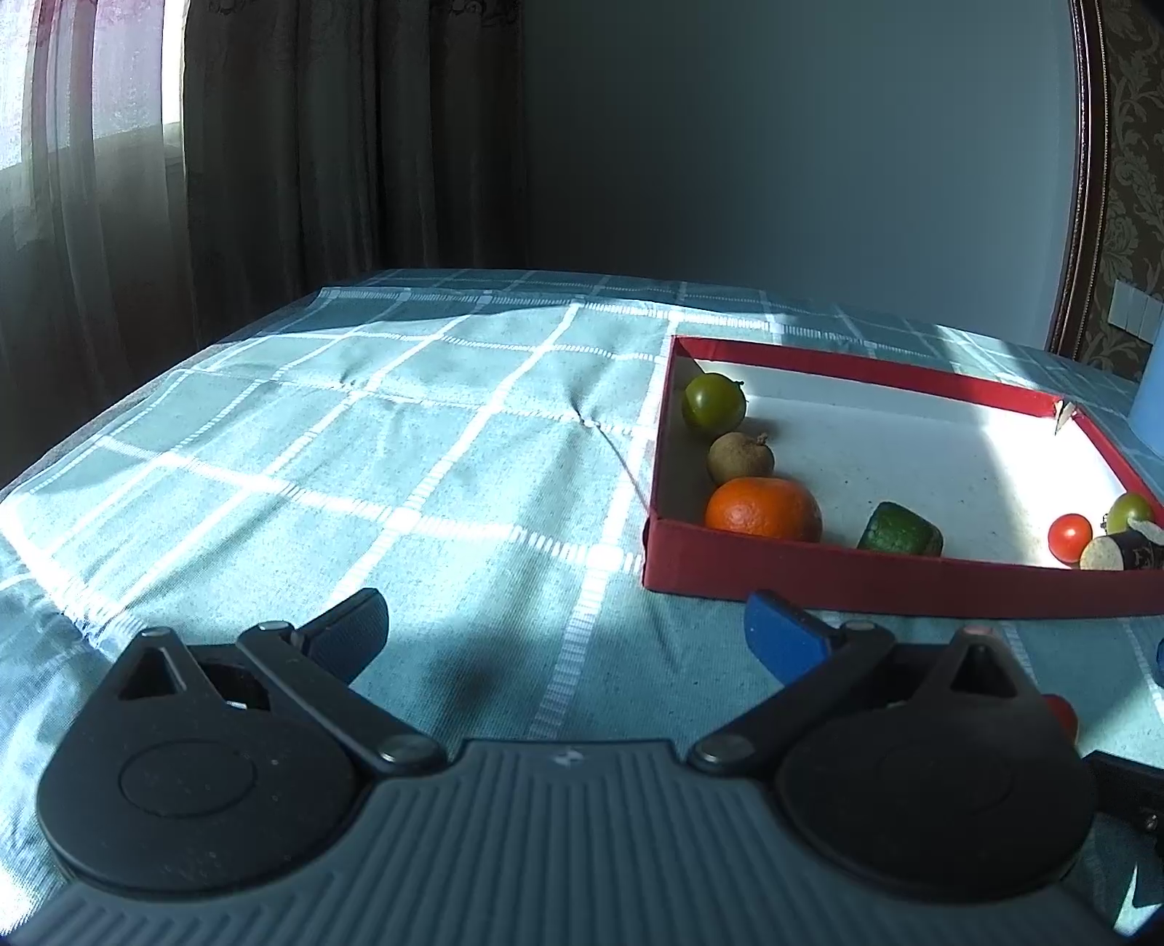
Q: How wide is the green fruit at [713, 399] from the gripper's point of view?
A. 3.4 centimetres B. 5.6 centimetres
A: A.
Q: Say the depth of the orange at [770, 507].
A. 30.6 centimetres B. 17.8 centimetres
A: B.
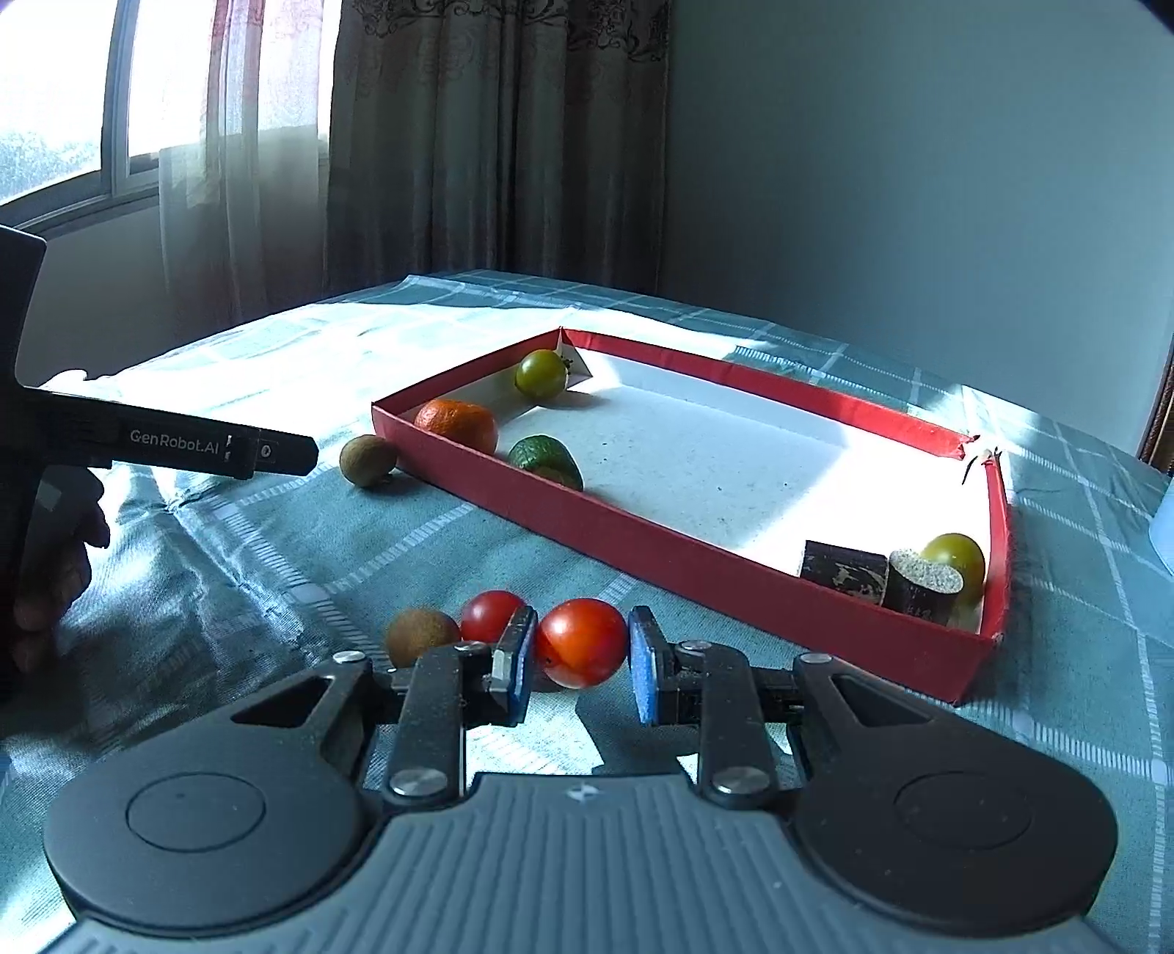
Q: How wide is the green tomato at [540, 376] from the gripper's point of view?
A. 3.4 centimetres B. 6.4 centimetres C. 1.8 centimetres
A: A.
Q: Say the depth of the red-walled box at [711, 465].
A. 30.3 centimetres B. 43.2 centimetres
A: A.
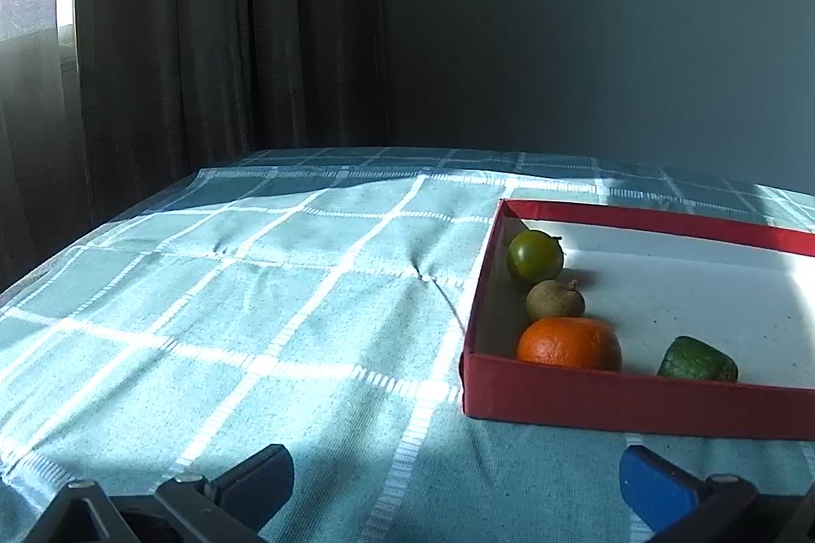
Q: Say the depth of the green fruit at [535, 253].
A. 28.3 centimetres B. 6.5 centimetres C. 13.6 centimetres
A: A.
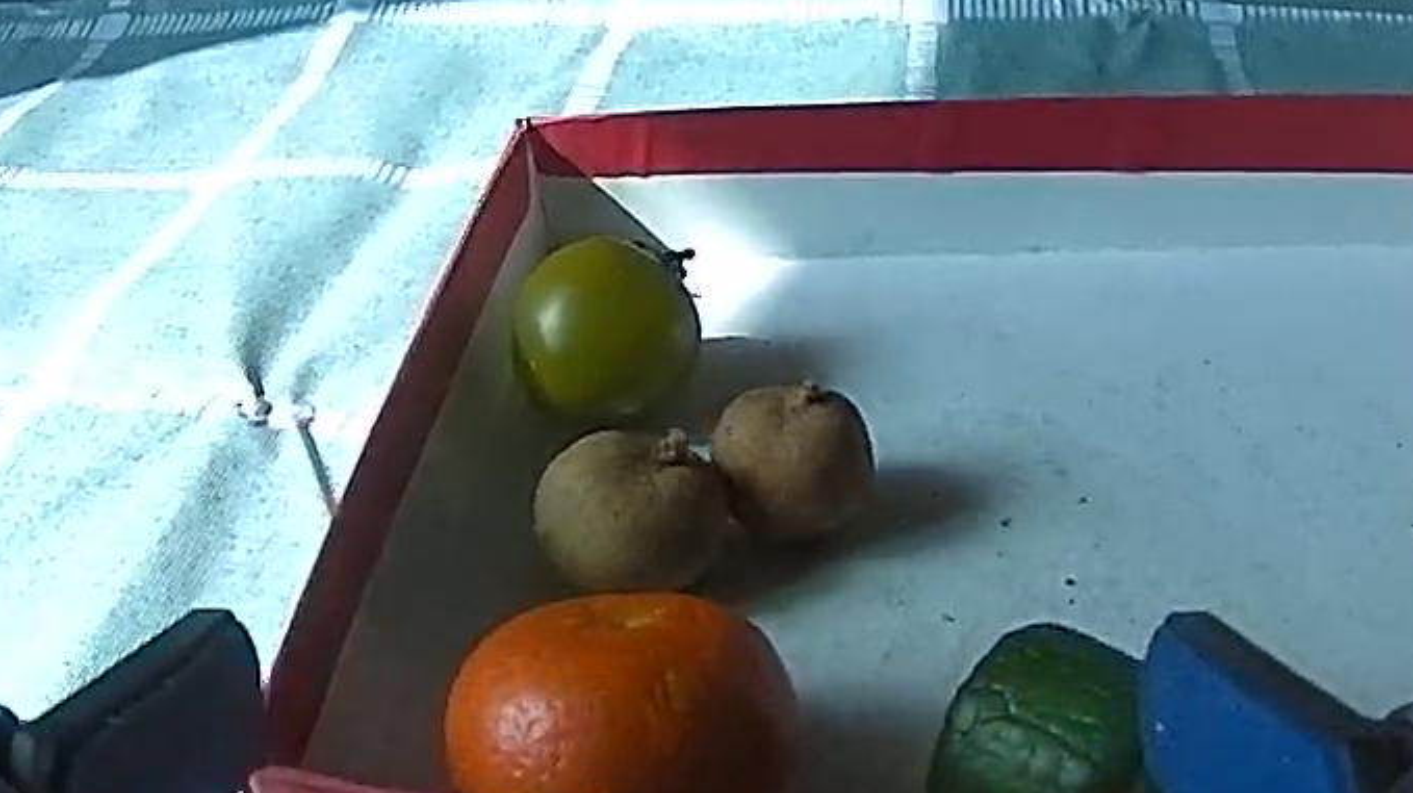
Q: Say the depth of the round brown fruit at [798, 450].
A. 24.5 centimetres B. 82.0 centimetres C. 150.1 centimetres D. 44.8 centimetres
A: A.
